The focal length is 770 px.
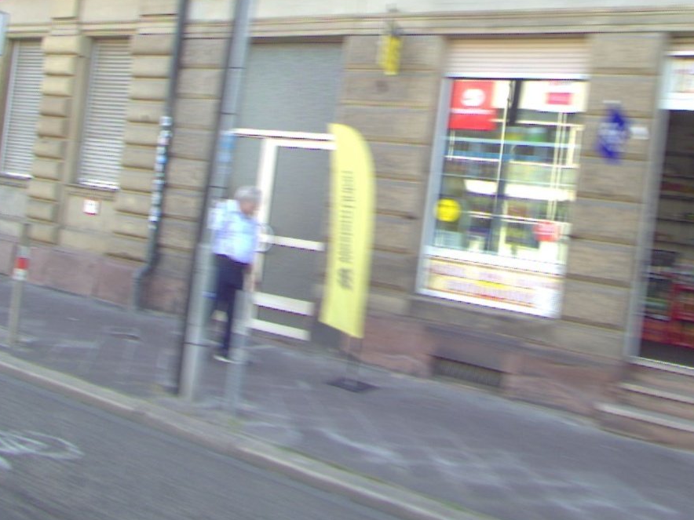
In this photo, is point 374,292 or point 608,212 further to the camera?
point 374,292

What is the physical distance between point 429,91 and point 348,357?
9.01ft

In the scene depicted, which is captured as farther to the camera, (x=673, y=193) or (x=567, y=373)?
(x=673, y=193)

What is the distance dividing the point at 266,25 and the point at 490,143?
2891 mm

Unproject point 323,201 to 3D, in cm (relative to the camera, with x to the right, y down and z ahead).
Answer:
(-26, -63, 862)

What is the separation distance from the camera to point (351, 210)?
7168mm

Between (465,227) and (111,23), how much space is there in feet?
18.7

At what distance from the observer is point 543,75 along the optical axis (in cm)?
730

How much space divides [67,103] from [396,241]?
556 cm

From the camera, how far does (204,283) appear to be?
19.0 ft

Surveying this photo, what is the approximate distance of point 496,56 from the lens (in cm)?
758

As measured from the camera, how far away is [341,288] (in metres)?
7.20

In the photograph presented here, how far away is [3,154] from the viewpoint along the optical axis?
11.9 meters

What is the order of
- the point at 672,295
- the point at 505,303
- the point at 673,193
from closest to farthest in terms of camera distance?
1. the point at 505,303
2. the point at 672,295
3. the point at 673,193

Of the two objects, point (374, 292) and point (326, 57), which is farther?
point (326, 57)

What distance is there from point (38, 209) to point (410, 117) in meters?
5.90

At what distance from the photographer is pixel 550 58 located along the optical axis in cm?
730

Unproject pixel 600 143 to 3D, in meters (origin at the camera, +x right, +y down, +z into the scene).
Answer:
(2.04, -0.90, 6.10)

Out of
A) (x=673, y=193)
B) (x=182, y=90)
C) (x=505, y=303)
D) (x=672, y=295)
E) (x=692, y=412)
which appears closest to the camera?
(x=692, y=412)

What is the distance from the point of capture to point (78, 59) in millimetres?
10691

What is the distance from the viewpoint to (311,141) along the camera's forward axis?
8723mm

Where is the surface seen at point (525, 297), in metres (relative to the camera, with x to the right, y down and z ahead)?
(1.72, 0.35, 7.42)

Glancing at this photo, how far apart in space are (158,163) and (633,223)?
5692mm
